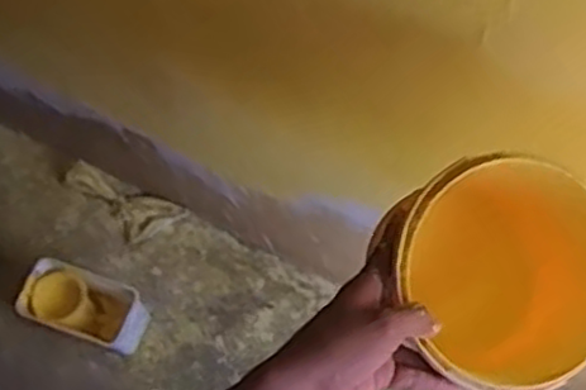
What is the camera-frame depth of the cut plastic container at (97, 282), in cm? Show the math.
Opposite edges: (24, 282), (146, 327)
Actual span across the line of sight ≈ 24.3 cm
Apparent span = √((146 - 24)² + (327 - 282)²) = 130 px
Focal length ≈ 830 px
Depth = focal length · actual span / apparent span = 830 · 24.3 / 130 = 155.1 cm
